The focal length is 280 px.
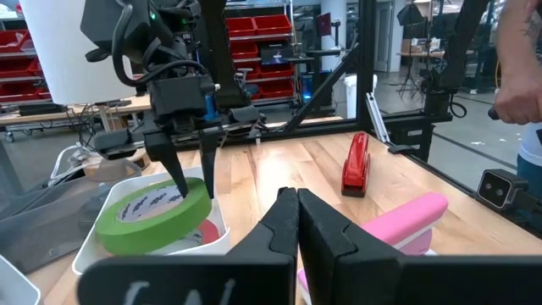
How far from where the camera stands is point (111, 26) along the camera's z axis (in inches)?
9.85

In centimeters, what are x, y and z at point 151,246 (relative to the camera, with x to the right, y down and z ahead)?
(-11.2, 8.4, 25.1)

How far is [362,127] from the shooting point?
77.4 centimetres

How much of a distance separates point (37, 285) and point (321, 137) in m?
0.628

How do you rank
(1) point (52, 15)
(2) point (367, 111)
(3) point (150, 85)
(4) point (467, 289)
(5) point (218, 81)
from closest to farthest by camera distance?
(4) point (467, 289) → (3) point (150, 85) → (1) point (52, 15) → (5) point (218, 81) → (2) point (367, 111)

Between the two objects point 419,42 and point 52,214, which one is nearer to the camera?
point 52,214

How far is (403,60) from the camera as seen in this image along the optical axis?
4428 millimetres

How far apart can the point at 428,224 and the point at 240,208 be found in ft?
0.893

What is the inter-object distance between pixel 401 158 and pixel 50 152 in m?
4.059

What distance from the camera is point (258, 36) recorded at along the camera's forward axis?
3.861 metres

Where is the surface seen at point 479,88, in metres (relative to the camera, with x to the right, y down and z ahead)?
(3.540, -1.144, 4.650)

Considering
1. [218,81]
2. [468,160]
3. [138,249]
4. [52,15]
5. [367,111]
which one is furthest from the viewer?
[468,160]

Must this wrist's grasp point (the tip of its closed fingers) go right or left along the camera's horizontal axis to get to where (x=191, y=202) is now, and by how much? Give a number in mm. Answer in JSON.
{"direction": "left", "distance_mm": 94}

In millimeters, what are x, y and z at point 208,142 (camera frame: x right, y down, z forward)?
(-74, -14, 315)

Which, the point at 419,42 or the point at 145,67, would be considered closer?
the point at 145,67

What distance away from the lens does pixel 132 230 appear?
0.246m

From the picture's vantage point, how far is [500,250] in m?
0.321

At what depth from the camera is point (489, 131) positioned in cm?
307.7

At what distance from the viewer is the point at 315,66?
11.551ft

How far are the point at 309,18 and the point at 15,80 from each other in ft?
13.496

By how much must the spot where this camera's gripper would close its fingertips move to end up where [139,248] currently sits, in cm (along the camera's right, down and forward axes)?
(-13.3, 6.6, 13.9)

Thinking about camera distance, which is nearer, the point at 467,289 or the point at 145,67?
the point at 467,289

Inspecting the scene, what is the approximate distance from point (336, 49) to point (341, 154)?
319.5 centimetres

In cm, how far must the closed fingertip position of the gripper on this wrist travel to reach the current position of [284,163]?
49.9

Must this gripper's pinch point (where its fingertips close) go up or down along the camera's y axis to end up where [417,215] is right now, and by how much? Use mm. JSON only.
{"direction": "down", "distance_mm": 43}

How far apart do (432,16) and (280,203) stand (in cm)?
517.2

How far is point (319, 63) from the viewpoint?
11.570 ft
